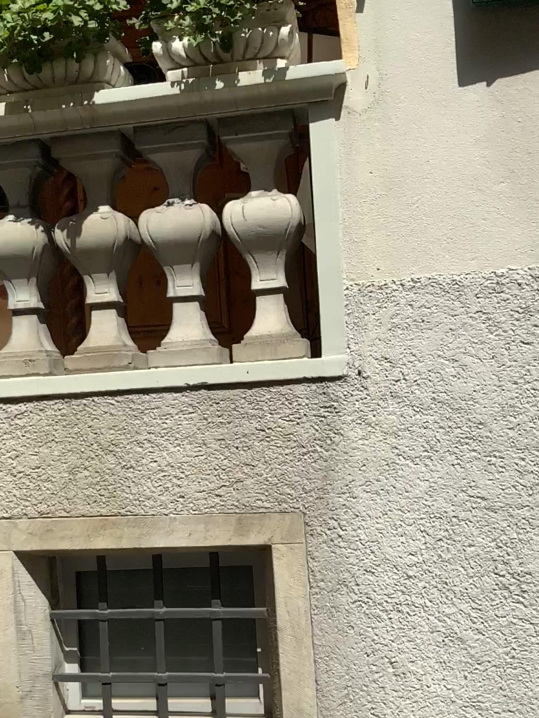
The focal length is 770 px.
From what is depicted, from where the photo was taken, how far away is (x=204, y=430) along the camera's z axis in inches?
93.3

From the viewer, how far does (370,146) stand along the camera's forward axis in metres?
2.33

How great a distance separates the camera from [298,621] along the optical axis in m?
2.27

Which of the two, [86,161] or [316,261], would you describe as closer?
[316,261]

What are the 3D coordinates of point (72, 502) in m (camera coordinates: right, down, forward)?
(-0.63, 0.46, 2.42)

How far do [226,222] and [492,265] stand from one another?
816mm

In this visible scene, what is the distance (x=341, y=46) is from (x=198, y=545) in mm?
1587

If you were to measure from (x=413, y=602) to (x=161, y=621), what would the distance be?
86 cm

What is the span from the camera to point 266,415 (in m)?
2.34

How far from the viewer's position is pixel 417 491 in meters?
2.25

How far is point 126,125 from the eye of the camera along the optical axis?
241 cm

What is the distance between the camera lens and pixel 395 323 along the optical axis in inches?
90.2

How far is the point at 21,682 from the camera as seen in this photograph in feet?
7.94

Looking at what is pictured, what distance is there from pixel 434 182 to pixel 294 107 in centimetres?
48

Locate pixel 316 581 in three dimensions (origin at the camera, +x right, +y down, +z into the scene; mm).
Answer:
(141, 668, 2279)

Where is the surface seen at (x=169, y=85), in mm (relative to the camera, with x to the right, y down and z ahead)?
(-306, -833, 2375)

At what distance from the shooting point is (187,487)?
2367 millimetres

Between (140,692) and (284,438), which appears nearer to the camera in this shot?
(284,438)

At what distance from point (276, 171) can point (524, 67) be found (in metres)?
0.79

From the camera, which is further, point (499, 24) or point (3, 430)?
point (3, 430)

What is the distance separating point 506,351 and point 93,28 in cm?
156
